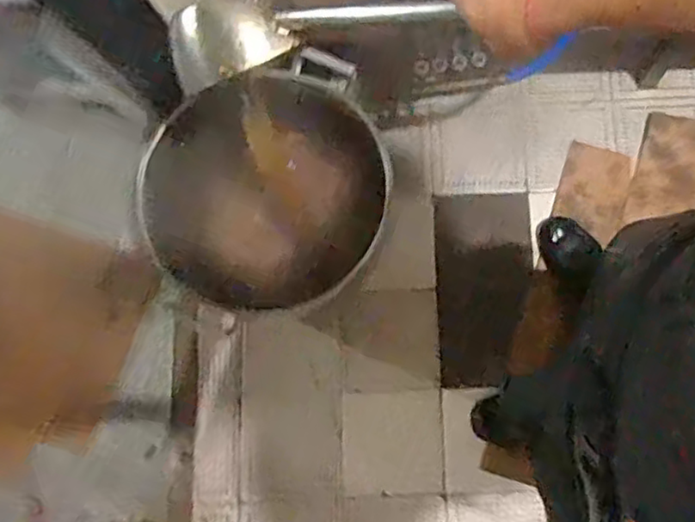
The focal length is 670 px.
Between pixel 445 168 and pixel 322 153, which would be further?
pixel 445 168

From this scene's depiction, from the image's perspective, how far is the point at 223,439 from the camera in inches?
53.13

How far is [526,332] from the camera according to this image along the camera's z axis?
134.5cm

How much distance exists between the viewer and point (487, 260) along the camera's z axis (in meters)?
1.38

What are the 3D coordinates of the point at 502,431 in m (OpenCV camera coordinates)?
(0.313, 0.336, 1.307)

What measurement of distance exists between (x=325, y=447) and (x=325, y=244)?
0.40 m

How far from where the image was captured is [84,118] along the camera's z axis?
1.49 m

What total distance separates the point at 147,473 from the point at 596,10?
3.773 feet

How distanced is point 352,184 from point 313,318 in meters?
0.29

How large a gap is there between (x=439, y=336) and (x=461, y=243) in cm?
19.9

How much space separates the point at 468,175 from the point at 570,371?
0.46 m

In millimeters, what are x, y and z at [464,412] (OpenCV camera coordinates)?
(239, 301, 1326)

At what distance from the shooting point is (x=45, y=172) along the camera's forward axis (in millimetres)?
1493

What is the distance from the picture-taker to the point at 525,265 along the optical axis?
4.460 ft

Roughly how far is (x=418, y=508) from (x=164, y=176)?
811 millimetres

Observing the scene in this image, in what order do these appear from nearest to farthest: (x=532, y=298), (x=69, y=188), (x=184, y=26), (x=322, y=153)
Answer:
(x=184, y=26), (x=322, y=153), (x=532, y=298), (x=69, y=188)

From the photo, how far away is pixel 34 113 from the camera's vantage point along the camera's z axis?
1.48 m

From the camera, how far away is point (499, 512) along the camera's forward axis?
1271mm

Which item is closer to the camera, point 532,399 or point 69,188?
point 532,399

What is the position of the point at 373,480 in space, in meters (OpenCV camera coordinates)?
(0.059, 0.420, 1.307)

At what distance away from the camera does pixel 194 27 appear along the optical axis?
2.593 ft

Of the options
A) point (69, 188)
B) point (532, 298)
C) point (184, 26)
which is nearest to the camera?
point (184, 26)
